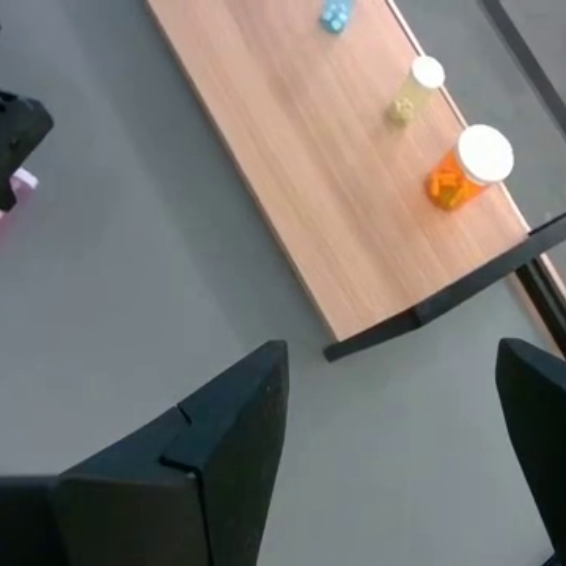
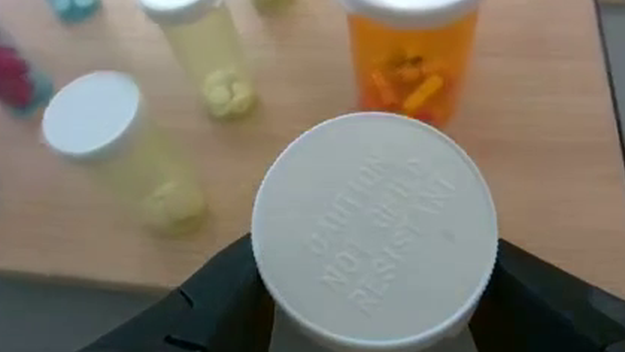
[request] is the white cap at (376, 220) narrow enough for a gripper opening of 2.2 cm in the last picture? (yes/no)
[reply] no
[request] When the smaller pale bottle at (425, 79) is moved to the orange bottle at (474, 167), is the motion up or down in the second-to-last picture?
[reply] down
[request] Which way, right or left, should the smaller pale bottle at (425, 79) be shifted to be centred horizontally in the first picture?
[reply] left
